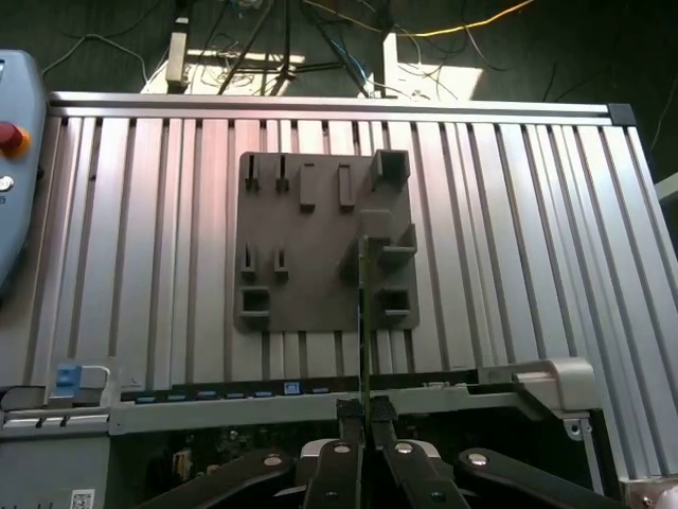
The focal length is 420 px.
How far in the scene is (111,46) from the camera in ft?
4.959

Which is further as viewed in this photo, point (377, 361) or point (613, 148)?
point (613, 148)

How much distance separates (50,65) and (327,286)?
1.575 meters

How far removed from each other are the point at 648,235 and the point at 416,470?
595 mm

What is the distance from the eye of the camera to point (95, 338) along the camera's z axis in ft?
1.428

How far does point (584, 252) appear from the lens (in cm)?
53.2

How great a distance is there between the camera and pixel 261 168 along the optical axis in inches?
19.97

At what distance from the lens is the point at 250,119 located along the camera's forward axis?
0.537 metres

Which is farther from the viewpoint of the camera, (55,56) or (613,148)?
(55,56)

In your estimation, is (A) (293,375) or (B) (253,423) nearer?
(B) (253,423)

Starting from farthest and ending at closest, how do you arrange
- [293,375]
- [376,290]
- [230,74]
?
1. [230,74]
2. [376,290]
3. [293,375]

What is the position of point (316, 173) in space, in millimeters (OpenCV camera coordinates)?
(-26, -106, 512)

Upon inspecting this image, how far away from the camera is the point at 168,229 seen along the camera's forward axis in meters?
0.479

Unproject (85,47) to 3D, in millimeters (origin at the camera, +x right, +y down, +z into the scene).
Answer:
(-910, -771, 1498)

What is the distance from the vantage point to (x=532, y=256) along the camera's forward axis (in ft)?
1.711

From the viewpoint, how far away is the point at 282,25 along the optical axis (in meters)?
1.618

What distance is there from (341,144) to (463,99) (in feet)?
4.103

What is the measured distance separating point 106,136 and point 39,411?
1.173 feet

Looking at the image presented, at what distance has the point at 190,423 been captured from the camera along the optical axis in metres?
0.264

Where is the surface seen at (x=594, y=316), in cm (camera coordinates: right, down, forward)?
(31.5, 6.8, 50.9)

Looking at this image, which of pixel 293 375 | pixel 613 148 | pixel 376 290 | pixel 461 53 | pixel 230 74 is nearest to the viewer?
pixel 293 375

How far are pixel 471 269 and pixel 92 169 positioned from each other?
0.471 m

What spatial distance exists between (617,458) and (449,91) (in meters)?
1.433
